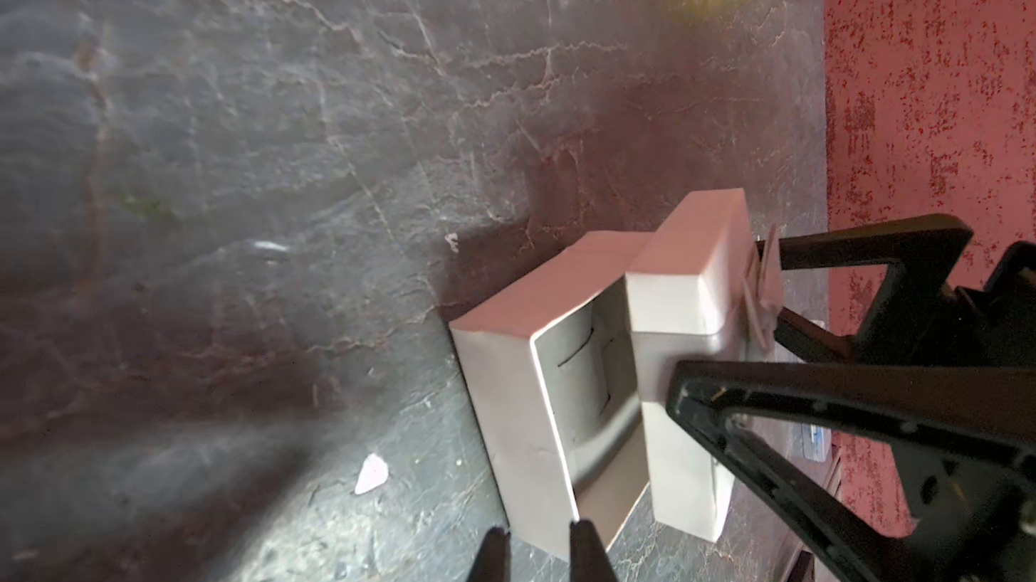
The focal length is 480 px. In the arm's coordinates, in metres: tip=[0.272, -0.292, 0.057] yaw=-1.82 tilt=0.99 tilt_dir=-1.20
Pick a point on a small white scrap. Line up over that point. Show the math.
Small white scrap: at (373, 476)
Spot straight below the gripper: (404, 489)
Gap right in the image ≈ -0.009 m
Gap up in the image ≈ 0.005 m
Image right, in the arm's axes = (cos(yaw), sin(yaw)) = (cos(-1.82), sin(-1.82)) = (-0.247, -0.969)
Image up, in the arm's axes = (-sin(yaw), cos(yaw)) = (0.969, -0.247)
Move = gap right × image right + gap up × image up = -0.009 × (-0.247, -0.969) + 0.005 × (0.969, -0.247) = (0.007, 0.007) m
New position = tip + move = (0.272, -0.292) + (0.007, 0.007) = (0.279, -0.285) m
Length of the move = √(0.007² + 0.007²) = 0.010 m
Lined up before the move (within 0.02 m)? 0.010 < 0.02, so yes
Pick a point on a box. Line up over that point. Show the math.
Box: at (544, 398)
Spot straight below the gripper: (404, 489)
Gap right in the image ≈ 0.016 m
Gap up in the image ≈ 0.023 m
Image right, in the arm's axes = (cos(yaw), sin(yaw)) = (cos(-1.82), sin(-1.82)) = (-0.247, -0.969)
Image up, in the arm's axes = (-sin(yaw), cos(yaw)) = (0.969, -0.247)
Move = gap right × image right + gap up × image up = 0.016 × (-0.247, -0.969) + 0.023 × (0.969, -0.247) = (0.018, -0.021) m
New position = tip + move = (0.272, -0.292) + (0.018, -0.021) = (0.290, -0.313) m
Length of the move = √(0.018² + (-0.021)²) = 0.028 m
Lined up before the move (within 0.02 m)? 0.028 ≥ 0.02, so no
